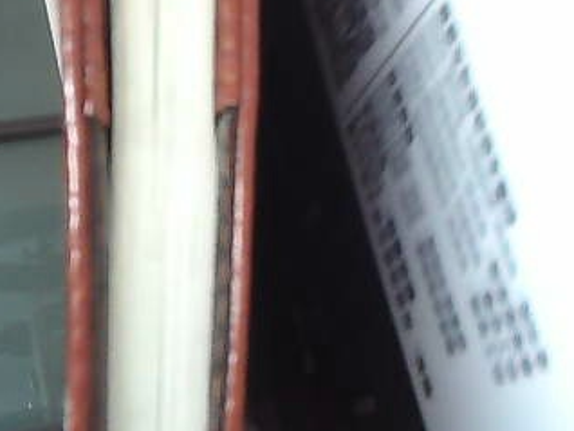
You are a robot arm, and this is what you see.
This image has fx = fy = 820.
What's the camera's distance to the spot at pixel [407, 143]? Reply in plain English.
It's about 4.8 in away.
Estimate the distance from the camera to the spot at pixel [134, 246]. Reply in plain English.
The depth is 3.0 in.
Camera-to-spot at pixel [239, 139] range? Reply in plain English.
Approximately 3.2 in.
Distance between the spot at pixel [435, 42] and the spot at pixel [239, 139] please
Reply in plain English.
Looks like 1.7 in.
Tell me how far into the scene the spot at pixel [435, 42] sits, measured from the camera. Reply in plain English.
4.4 in or so.
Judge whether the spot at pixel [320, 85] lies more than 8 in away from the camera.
no
